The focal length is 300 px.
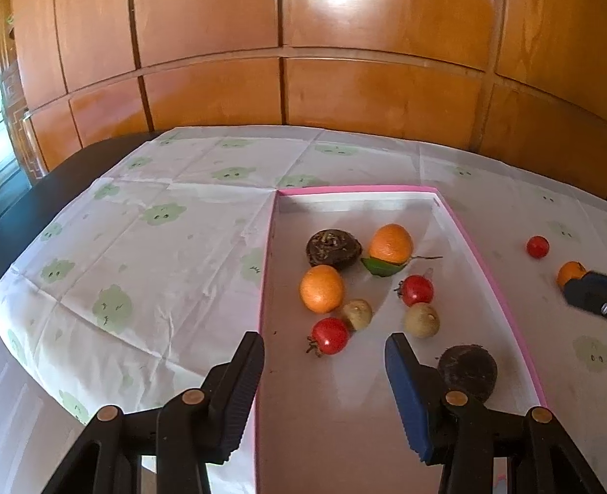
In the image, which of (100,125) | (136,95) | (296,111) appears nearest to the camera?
(296,111)

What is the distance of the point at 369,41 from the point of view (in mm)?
435

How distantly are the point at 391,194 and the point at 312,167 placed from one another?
142 mm

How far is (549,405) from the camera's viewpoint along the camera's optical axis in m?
0.155

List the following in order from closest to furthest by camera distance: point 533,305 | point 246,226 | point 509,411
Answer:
1. point 509,411
2. point 533,305
3. point 246,226

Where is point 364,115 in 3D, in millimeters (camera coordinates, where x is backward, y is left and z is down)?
(-533, -114, -255)

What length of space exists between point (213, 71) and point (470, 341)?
2.168ft

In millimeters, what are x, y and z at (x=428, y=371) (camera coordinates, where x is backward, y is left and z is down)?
(-85, -40, 40)

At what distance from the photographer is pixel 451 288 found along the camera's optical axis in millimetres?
250

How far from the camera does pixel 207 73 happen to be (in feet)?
1.820

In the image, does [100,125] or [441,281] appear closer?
[441,281]

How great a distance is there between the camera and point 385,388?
7.40 inches

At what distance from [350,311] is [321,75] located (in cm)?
47.4

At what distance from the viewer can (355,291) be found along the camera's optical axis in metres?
0.255

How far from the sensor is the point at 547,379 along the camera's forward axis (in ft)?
0.567

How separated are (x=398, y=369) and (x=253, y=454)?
10.0 cm

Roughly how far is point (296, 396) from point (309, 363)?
2.7cm

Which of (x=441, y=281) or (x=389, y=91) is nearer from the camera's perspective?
(x=441, y=281)

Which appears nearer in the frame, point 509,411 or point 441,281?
point 509,411

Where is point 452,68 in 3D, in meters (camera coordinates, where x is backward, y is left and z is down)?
(-0.421, -0.259, -0.325)

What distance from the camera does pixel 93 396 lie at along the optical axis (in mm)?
187

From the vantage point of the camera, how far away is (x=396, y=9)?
37.9 cm

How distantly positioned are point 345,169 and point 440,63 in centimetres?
28.1
